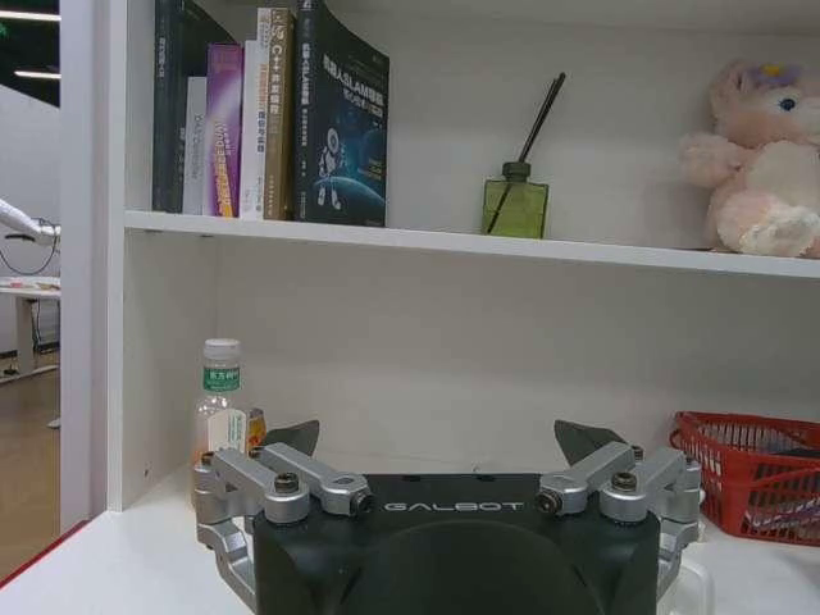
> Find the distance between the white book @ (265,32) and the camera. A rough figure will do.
The camera is 53cm from the white book @ (265,32).
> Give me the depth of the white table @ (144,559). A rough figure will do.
The camera is 49cm from the white table @ (144,559).
